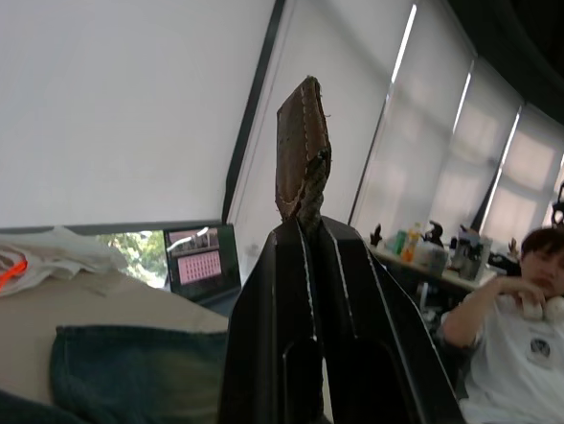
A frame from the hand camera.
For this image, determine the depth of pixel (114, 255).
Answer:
~0.726 m
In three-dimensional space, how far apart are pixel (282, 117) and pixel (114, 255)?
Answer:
~0.695 m
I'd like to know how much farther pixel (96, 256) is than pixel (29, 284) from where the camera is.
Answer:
~0.129 m
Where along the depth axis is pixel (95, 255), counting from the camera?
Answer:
~0.690 m
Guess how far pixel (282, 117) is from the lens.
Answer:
~0.121 m
